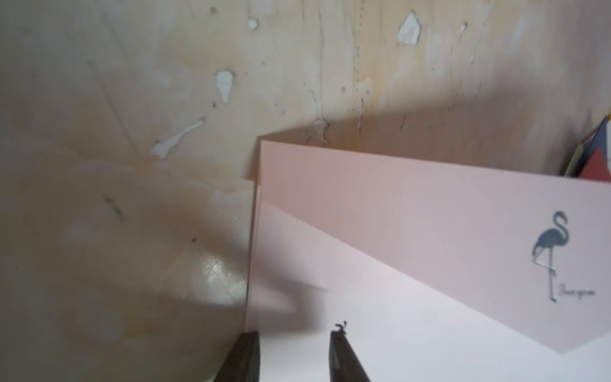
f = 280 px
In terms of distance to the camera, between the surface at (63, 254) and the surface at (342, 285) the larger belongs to the surface at (342, 285).
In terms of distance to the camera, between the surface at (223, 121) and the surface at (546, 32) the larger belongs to the surface at (546, 32).
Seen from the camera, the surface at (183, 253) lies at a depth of three inches.
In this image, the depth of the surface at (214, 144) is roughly three inches.
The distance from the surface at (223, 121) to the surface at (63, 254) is two inches.
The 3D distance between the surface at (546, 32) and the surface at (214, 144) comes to nine inches.
